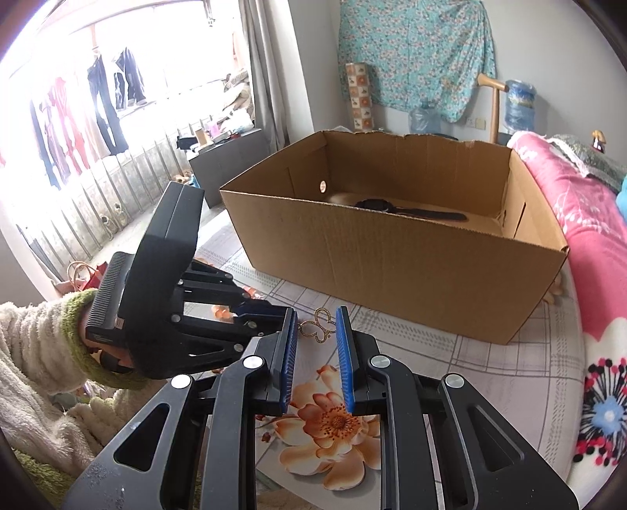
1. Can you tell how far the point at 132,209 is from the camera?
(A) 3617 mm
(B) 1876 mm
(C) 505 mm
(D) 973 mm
B
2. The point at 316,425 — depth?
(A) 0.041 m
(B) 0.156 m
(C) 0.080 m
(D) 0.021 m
B
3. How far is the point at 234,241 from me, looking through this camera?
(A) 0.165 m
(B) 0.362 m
B
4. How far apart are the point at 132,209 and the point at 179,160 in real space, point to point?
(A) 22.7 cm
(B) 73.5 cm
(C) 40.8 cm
B
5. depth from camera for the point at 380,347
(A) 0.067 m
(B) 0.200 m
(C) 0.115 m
B
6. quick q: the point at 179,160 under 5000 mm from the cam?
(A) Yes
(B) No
A
